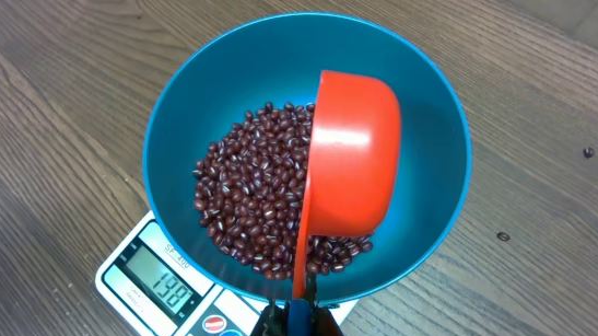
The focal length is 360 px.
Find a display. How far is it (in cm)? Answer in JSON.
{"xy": [153, 273], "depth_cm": 24.7}
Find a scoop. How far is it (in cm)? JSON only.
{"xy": [355, 141], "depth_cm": 12.2}
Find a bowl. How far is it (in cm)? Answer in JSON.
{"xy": [258, 66], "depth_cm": 23.4}
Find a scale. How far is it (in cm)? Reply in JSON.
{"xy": [192, 319], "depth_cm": 23.5}
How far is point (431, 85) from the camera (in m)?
0.200
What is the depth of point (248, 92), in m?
0.245
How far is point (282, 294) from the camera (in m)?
0.176
